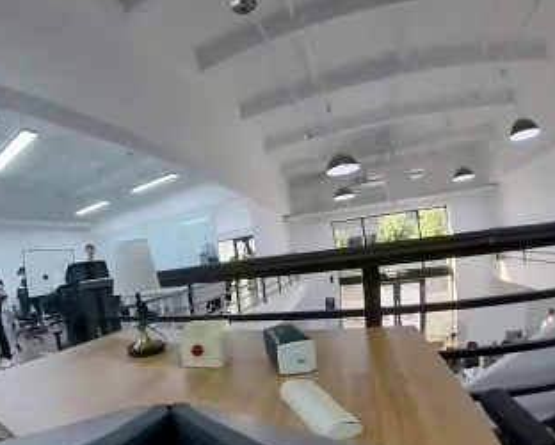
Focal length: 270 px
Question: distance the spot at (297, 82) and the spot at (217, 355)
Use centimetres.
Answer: 466.9

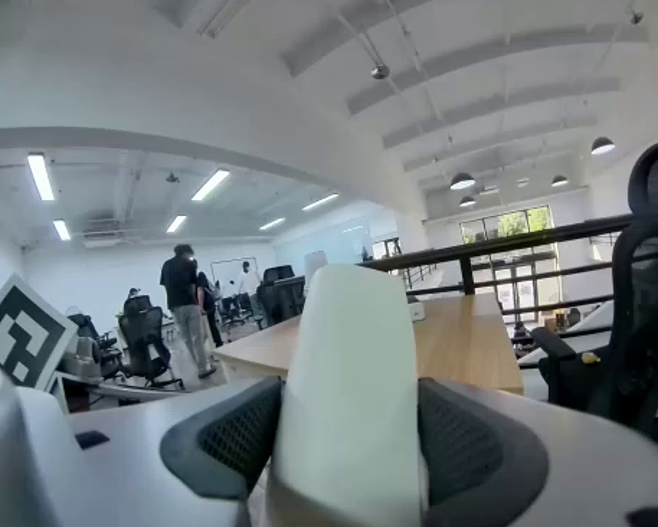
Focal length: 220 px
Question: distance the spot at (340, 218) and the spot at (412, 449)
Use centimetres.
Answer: 623.7

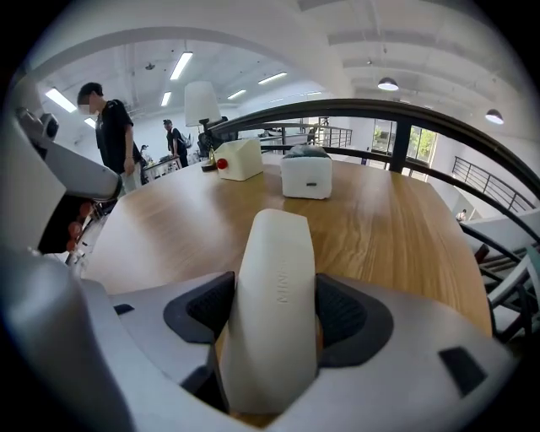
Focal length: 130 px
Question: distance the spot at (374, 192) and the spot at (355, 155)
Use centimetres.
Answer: 40.4

